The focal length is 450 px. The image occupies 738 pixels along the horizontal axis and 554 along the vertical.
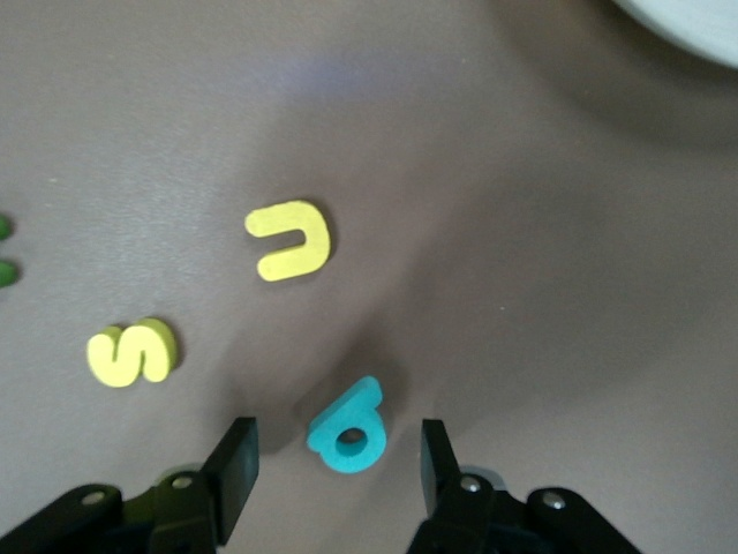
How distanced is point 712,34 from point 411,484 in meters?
0.172

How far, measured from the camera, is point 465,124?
0.475 ft

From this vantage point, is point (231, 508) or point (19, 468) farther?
point (19, 468)

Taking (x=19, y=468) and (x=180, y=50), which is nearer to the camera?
(x=180, y=50)

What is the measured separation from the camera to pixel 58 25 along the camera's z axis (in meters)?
0.129

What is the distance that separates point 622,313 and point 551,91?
8.3 centimetres

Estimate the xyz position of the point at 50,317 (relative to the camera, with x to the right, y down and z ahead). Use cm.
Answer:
(-10.6, 1.3, 14.5)

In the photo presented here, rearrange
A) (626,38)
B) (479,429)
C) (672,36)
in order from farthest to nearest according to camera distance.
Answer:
(479,429) → (626,38) → (672,36)

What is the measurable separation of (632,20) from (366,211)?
0.105 metres

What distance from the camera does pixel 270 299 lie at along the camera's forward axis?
0.495 feet

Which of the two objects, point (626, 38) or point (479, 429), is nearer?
point (626, 38)

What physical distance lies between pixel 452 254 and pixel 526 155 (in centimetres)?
4.1

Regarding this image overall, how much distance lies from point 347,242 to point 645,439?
14.2 centimetres

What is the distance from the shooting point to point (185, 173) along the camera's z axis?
0.140 metres

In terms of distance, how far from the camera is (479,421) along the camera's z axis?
167 mm

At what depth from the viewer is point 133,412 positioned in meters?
0.154

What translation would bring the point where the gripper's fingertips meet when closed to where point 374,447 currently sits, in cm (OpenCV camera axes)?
(1.2, -0.1, -0.9)

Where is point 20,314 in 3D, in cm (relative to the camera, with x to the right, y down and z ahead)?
(-11.5, 1.2, 14.4)

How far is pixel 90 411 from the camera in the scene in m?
0.153

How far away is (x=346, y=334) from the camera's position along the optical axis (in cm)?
15.6

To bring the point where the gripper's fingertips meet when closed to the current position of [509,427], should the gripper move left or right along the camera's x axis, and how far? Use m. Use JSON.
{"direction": "right", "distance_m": 0.063}

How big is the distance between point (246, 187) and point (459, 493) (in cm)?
10.8

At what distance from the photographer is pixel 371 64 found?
0.139 meters

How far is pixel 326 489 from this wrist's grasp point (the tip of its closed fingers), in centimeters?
2.1

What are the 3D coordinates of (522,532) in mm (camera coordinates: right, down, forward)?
(35, 58, 102)

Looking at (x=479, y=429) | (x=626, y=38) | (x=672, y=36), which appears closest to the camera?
(x=672, y=36)

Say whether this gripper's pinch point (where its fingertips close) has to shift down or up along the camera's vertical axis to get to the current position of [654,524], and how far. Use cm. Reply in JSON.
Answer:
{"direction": "down", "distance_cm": 4.3}
